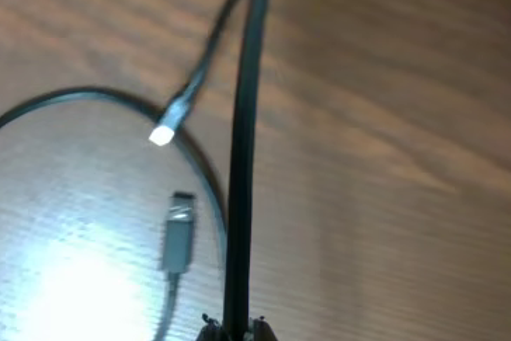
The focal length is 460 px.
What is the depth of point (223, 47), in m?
0.227
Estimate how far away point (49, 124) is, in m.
0.231
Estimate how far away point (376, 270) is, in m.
0.254
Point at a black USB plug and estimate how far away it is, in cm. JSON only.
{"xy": [181, 214], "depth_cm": 24.1}
